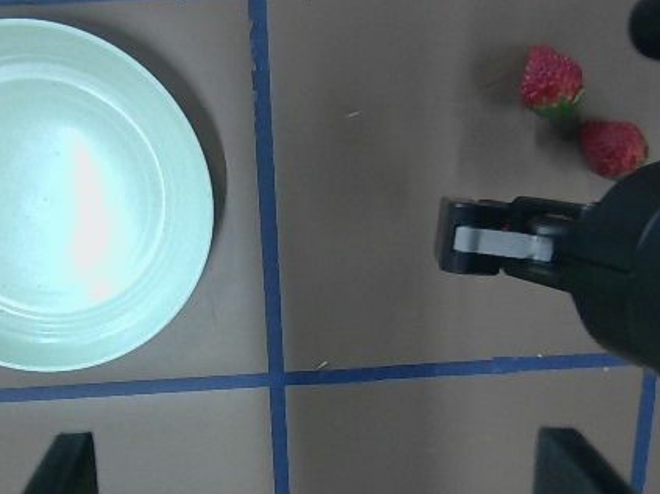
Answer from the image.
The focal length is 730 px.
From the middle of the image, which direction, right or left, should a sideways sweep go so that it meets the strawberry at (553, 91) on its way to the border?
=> right
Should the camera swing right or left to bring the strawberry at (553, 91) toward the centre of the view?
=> right
